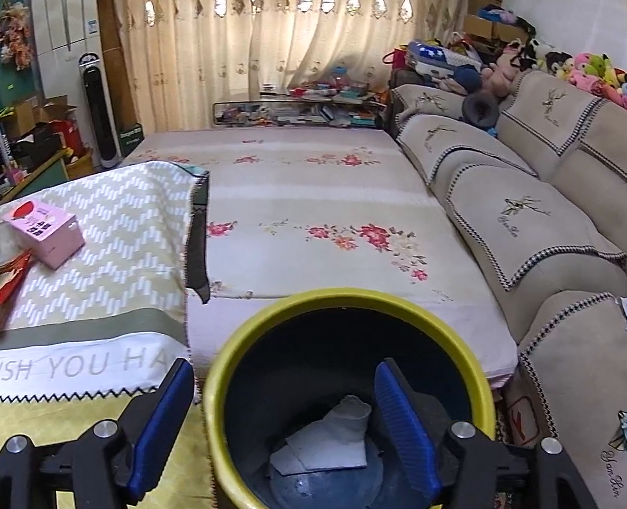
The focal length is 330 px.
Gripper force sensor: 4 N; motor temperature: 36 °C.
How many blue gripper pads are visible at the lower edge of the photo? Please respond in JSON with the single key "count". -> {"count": 2}
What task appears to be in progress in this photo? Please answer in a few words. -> Putting waste into a bin
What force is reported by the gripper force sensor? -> The gripper force sensor reports a force of 4 N.
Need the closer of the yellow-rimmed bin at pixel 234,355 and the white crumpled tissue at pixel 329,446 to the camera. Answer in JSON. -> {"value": "yellow-rimmed bin"}
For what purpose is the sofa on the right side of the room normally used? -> Sitting and relaxing
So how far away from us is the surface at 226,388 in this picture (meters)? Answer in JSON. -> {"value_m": 0.23}
